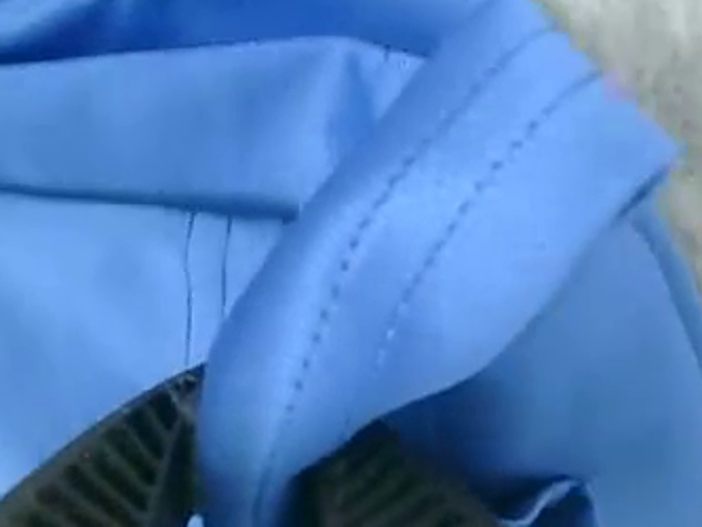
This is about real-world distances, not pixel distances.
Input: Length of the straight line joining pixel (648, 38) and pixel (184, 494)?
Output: 12.7 cm
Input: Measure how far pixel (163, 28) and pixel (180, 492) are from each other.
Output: 8.5 cm
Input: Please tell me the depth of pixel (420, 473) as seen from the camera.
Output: 11.0 cm
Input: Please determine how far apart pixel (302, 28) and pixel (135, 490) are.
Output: 9.2 cm
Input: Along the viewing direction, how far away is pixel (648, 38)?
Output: 18.6 cm
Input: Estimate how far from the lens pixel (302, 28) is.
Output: 16.6 cm
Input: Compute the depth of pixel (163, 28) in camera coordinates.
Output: 16.2 cm
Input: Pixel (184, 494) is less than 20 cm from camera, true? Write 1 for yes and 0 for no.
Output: 1
